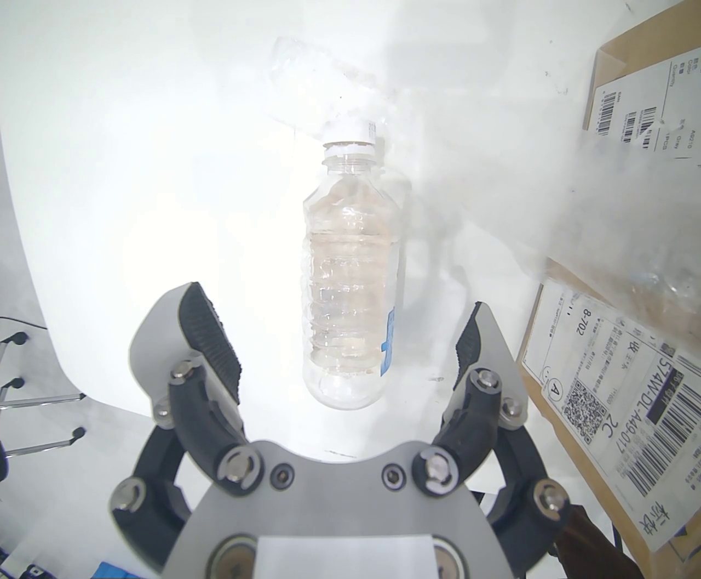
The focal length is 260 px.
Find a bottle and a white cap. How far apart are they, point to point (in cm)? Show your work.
Bottle: at (351, 244), depth ≈ 14.2 cm
White cap: at (349, 135), depth ≈ 12.9 cm
Difference in the image plane ≈ 5.3 cm
Depth difference = 14.2 - 12.9 = 1.3 cm
Straight-line distance = √(difference in the image plane² + depth difference²) = √(5.3² + 1.3²) = 5.5 cm
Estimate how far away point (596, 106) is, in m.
0.142
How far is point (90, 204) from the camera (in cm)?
21.7
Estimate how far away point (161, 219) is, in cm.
21.4
